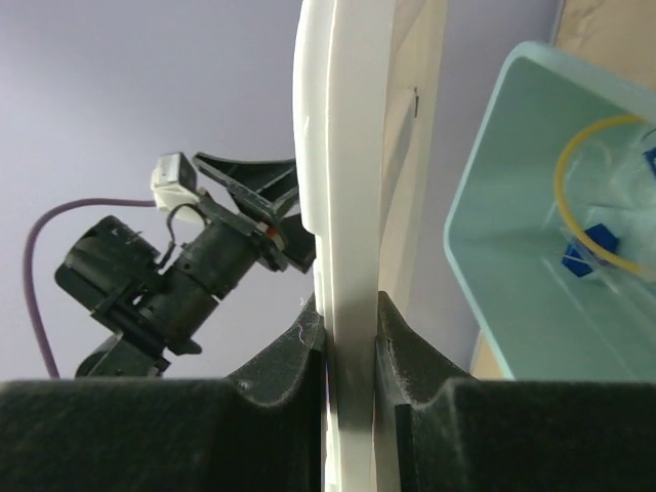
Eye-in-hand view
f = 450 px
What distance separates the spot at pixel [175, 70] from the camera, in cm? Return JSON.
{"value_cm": 56.9}
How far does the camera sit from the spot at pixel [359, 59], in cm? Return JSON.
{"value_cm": 7.5}
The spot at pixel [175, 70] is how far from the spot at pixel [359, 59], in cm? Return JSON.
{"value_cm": 56.2}
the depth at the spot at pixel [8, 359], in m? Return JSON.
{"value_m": 0.652}
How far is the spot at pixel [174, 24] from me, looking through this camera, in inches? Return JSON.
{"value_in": 21.8}
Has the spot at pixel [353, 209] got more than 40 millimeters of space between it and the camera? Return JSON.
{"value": true}
